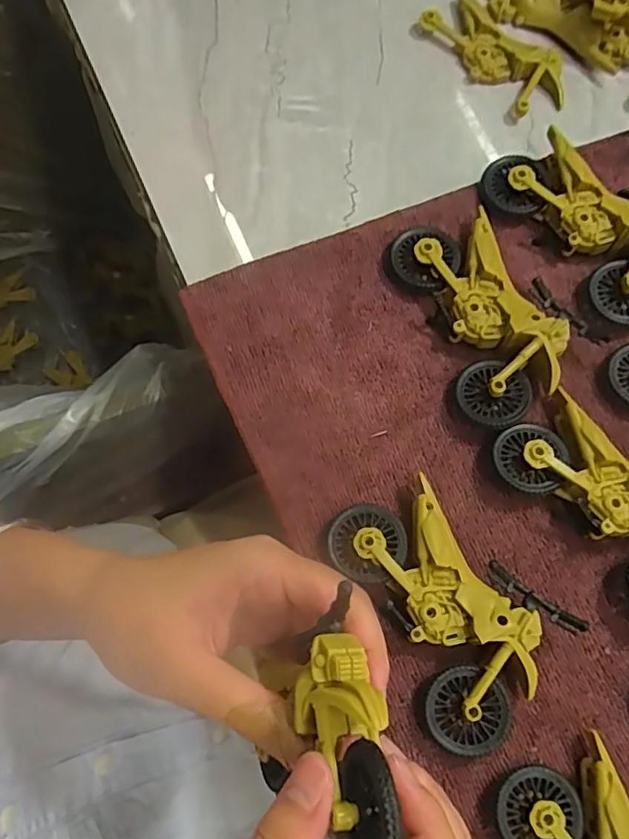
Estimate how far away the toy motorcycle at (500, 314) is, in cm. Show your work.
Opposite edges: (420, 236), (550, 395)
Real span ≈ 10.4 cm
Span in the image = √((550 − 420)² + (395 − 236)²) = 205 px
Focal length ≈ 580 px
Distance from the camera = focal length × real span / span in the image = 580 × 10.4 / 205 = 29.4 cm
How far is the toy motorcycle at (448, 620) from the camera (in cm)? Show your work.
Opposite edges: (353, 505), (492, 752)
Real span ≈ 12.7 cm
Span in the image = √((492 − 353)² + (752 − 505)²) = 283 px
Distance from the camera = focal length × real span / span in the image = 580 × 12.7 / 283 = 26.0 cm
